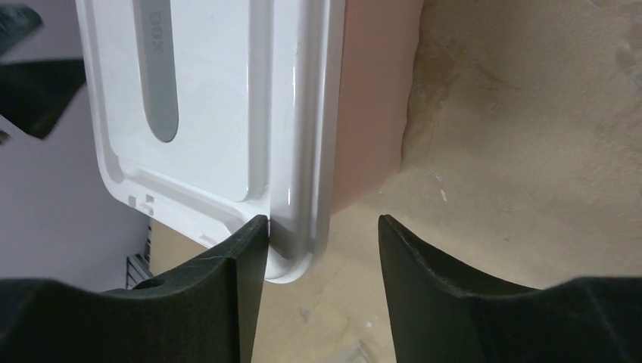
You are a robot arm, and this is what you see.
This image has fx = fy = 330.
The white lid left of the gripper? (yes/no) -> Yes
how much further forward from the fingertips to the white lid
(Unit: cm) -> About 2.7 centimeters
